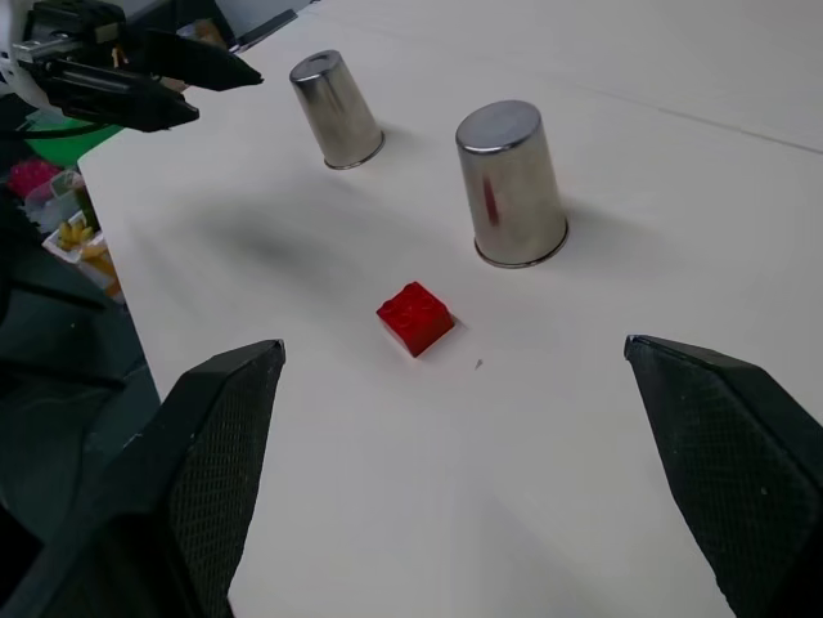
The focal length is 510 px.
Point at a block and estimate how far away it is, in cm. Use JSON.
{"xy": [414, 317], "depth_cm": 27.3}
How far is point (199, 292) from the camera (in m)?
0.380
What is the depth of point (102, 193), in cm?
55.6
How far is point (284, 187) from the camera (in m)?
0.435
